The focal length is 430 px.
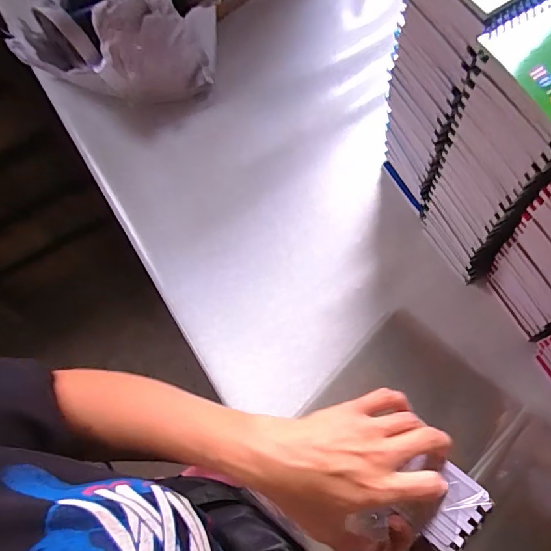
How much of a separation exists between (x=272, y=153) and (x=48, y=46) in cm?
28.6

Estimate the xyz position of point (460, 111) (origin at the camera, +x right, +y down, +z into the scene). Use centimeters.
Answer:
(15.5, -12.9, 36.5)

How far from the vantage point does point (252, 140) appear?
1.948 ft

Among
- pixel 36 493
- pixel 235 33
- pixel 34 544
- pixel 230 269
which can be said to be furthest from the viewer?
pixel 235 33

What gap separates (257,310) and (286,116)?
0.859 ft

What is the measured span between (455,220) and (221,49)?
0.39m

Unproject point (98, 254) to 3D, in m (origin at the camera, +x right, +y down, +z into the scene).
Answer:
(-0.488, -0.037, 1.415)

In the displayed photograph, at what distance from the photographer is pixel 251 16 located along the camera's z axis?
67.5cm

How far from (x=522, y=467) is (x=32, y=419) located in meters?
0.44

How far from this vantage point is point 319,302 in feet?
1.62

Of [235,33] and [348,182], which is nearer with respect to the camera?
[348,182]

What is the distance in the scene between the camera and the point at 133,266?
1429 mm

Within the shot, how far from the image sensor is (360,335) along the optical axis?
474 millimetres

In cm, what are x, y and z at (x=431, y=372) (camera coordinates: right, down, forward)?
(17.2, 10.6, 44.0)

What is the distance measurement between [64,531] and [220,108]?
1.707 ft

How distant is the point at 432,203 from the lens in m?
0.47

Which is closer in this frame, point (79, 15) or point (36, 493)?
point (36, 493)

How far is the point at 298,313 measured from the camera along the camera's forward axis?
0.49m

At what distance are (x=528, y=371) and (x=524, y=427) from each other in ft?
0.20

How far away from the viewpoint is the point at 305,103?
61.0 cm

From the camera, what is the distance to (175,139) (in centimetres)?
62.6

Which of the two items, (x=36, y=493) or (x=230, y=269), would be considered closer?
(x=36, y=493)

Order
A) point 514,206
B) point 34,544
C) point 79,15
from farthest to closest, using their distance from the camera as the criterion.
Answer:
point 79,15
point 514,206
point 34,544
